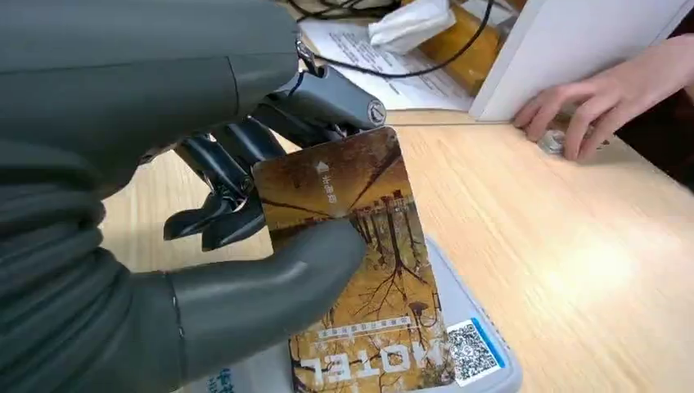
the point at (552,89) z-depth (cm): 39.2
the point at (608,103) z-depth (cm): 37.3
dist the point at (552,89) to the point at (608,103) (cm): 5.6
